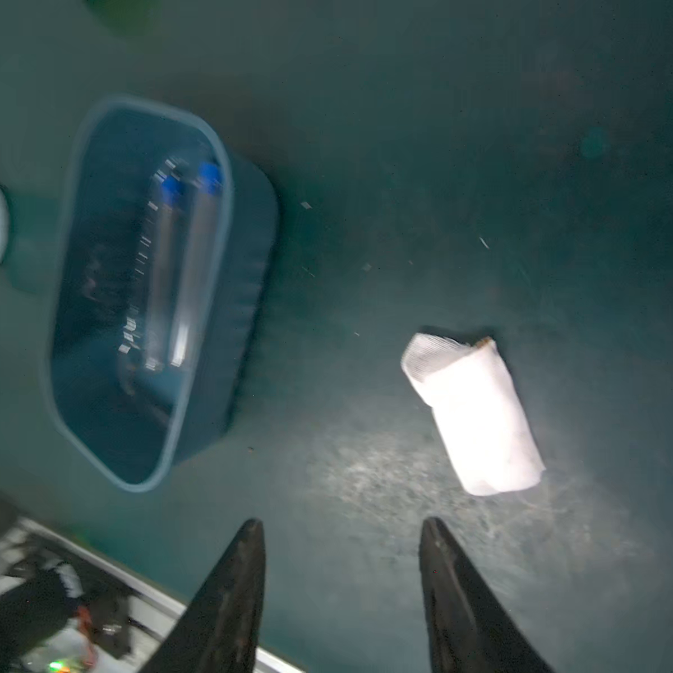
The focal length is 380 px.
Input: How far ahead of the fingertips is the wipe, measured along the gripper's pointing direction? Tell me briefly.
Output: 11.1 cm ahead.
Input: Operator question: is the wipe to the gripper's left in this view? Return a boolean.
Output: false
